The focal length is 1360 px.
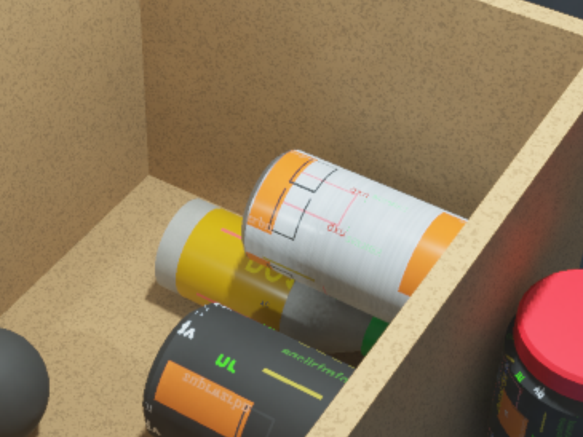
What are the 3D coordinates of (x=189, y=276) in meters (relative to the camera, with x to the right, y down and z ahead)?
(-0.059, 0.034, 0.783)

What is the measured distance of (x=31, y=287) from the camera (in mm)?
822

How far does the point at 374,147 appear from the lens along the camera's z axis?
2.545 feet

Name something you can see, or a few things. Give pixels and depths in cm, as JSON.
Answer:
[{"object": "bottle", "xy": [253, 287], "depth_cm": 76.5}, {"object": "jar", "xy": [574, 415], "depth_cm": 60.0}, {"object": "can", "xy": [344, 233], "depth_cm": 70.0}]

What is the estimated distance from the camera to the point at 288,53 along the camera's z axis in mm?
767

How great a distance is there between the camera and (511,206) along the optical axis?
0.567 m

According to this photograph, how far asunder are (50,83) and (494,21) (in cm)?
24.9

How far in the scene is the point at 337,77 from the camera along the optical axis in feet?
2.488

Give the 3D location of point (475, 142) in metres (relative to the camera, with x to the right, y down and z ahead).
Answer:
(0.099, -0.041, 0.734)

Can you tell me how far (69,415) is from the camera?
753 mm

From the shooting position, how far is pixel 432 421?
1.923 ft

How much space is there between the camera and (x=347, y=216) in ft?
2.304

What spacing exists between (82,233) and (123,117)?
7.8 centimetres
